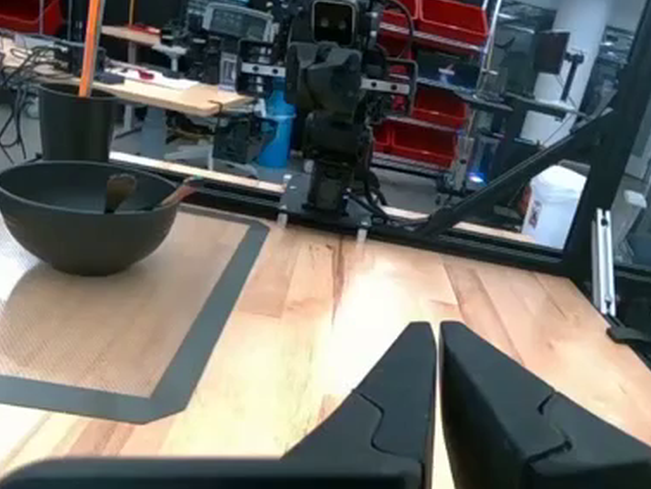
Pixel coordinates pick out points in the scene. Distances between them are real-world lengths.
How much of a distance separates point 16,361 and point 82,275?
5.34 inches

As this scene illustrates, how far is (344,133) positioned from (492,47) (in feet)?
12.126

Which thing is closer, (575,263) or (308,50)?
(308,50)

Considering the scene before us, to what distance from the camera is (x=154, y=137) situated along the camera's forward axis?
238.2 centimetres

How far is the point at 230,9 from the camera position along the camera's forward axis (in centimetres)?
313.8

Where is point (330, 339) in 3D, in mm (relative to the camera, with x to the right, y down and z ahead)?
(6, 83, 489)

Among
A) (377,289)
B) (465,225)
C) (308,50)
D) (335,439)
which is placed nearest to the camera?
(335,439)

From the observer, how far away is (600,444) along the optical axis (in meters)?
0.057

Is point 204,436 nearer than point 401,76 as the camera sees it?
Yes

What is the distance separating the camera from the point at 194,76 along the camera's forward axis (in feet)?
9.167

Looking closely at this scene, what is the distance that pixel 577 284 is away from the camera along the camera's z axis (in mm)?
755

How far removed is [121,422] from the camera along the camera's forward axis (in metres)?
0.353

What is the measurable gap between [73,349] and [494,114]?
384.4cm

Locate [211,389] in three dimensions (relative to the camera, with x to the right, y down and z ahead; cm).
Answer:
(-7.8, 10.1, 39.8)

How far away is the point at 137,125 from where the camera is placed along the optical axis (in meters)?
2.501

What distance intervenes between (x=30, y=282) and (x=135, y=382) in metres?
0.167

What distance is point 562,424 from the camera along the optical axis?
6.3 centimetres

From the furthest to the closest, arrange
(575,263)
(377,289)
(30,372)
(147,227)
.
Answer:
1. (575,263)
2. (377,289)
3. (147,227)
4. (30,372)

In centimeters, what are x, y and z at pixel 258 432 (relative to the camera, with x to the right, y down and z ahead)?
(-4.2, 12.1, 36.4)

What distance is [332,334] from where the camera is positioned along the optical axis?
0.500 metres

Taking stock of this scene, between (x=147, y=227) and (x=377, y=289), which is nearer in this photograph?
(x=147, y=227)

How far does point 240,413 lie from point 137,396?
6.8 cm

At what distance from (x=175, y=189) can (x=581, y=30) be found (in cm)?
430.4
